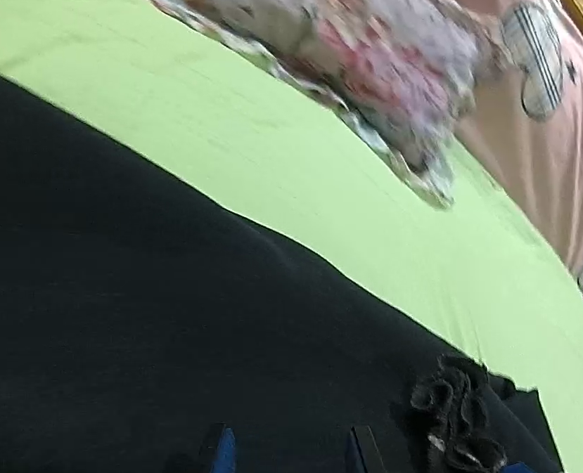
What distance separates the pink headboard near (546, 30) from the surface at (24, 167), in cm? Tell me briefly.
The pink headboard near (546, 30) and the surface at (24, 167) sit about 74.9 cm from each other.
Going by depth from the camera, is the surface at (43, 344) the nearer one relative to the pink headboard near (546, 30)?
Yep
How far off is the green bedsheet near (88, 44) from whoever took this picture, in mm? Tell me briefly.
The green bedsheet near (88, 44) sits 257 mm from the camera.
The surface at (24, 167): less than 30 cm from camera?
Yep
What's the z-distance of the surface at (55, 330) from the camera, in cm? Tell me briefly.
The estimated depth of the surface at (55, 330) from the camera is 11.5 cm.
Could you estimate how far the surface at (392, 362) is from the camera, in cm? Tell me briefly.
The camera is separated from the surface at (392, 362) by 23.0 cm.
